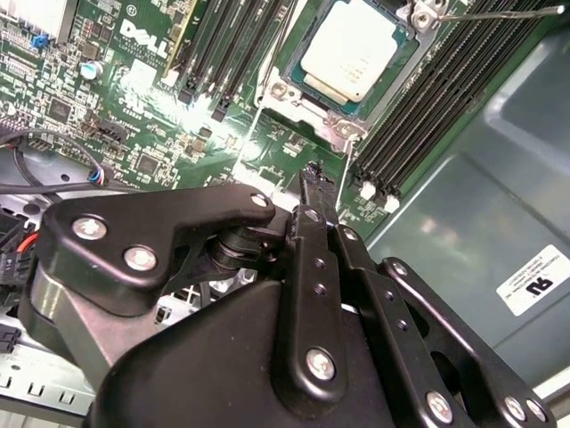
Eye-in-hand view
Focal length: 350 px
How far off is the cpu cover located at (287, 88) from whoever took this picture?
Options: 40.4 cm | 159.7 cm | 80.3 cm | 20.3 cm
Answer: 20.3 cm
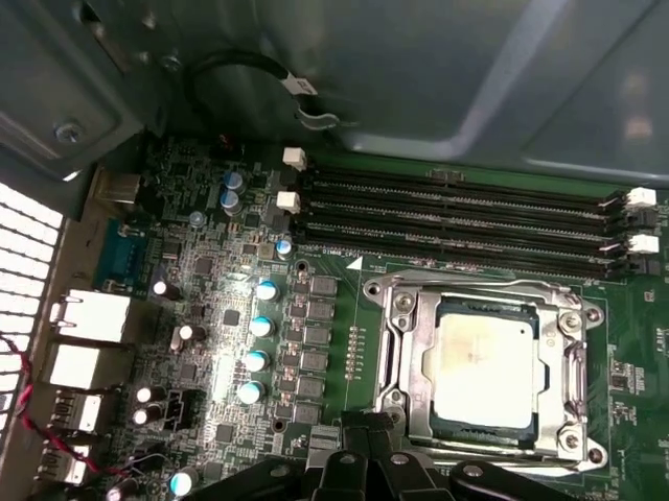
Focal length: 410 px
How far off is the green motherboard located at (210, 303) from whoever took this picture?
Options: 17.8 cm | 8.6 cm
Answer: 17.8 cm
